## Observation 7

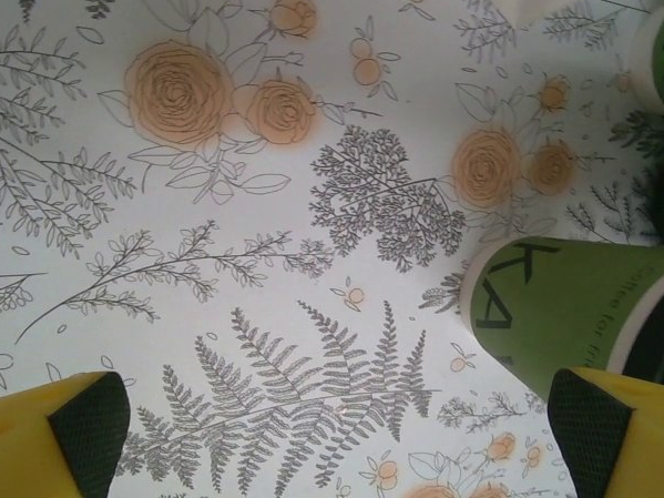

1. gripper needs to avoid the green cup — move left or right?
left
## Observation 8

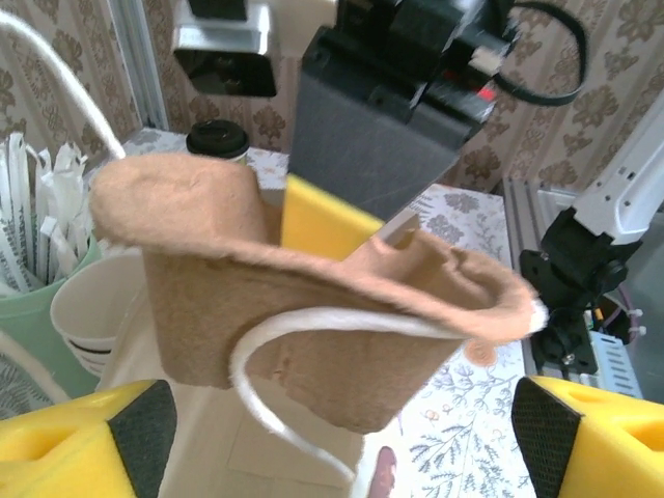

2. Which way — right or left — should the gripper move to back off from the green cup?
right
